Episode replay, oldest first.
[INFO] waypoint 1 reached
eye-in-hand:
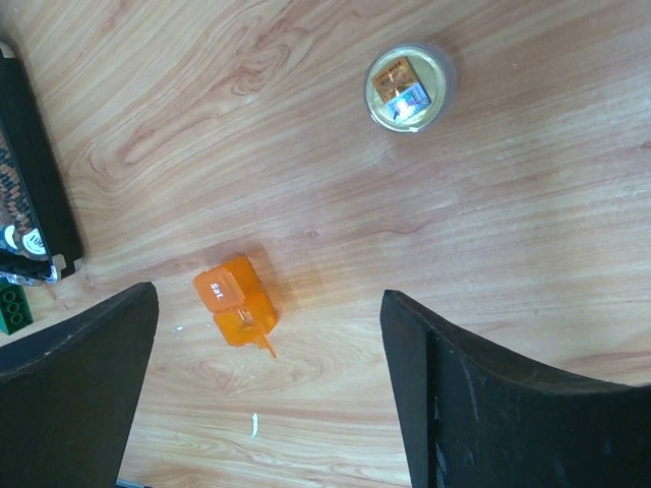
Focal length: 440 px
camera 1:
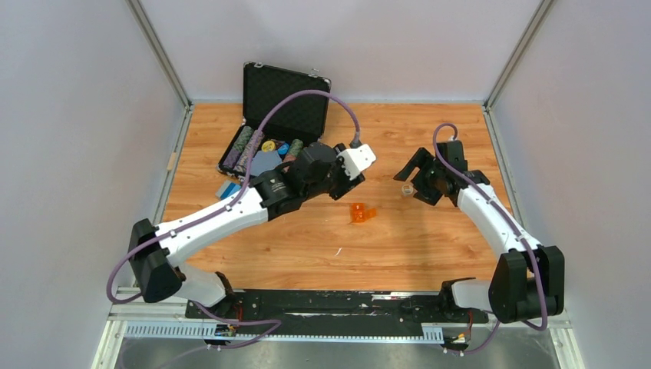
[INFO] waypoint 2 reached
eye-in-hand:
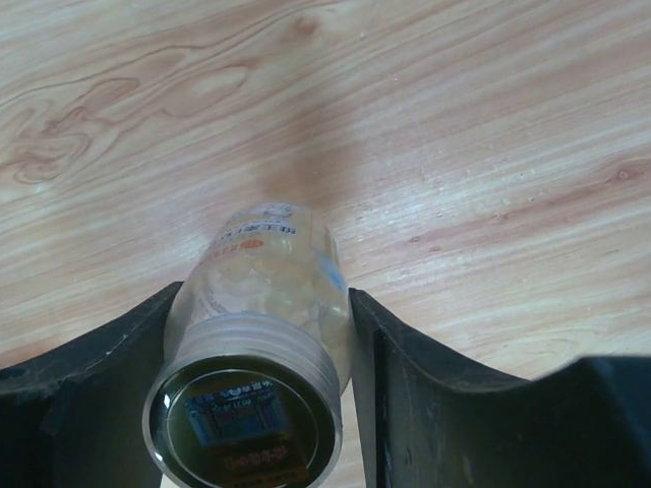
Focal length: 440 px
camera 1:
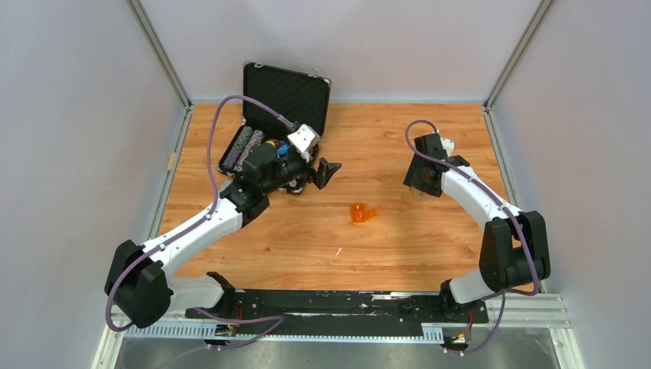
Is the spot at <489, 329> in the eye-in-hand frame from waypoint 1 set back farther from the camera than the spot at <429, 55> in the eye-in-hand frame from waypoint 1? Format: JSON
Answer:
{"value": true}
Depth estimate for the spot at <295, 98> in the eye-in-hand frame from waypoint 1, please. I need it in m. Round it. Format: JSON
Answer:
{"value_m": 0.24}
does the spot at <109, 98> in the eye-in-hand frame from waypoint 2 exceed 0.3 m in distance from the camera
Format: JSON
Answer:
{"value": false}
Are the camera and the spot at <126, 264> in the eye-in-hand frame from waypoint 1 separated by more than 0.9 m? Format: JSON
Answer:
{"value": false}
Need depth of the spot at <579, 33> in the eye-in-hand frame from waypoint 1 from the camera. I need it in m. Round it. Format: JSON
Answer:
{"value_m": 0.18}
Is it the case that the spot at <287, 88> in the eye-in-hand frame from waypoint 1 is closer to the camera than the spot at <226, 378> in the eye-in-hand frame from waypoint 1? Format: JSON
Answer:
{"value": true}
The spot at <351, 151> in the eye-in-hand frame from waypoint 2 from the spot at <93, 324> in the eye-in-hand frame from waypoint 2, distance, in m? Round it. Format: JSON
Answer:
{"value_m": 0.17}
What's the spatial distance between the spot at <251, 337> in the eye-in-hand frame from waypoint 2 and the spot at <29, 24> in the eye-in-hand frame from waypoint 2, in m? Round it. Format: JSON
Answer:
{"value_m": 0.19}
